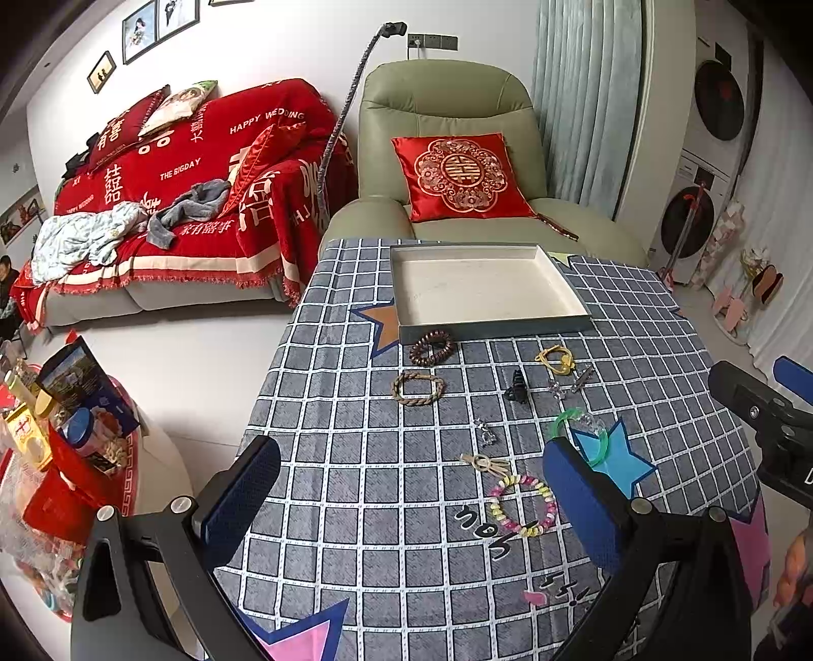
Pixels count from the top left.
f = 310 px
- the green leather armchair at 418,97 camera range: 37 inches
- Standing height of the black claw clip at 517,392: 1 inch
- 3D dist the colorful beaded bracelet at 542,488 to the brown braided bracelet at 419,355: 9 inches
